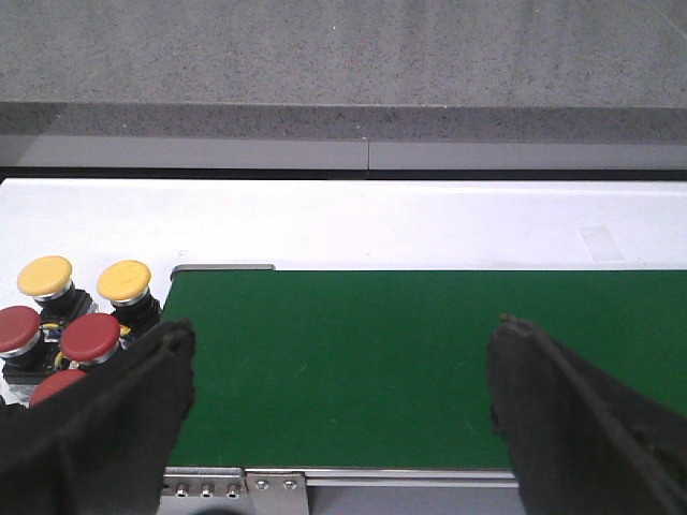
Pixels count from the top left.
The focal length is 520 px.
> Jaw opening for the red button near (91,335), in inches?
1.4 inches
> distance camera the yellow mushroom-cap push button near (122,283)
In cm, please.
38.8 centimetres
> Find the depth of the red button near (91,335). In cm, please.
35.4 centimetres
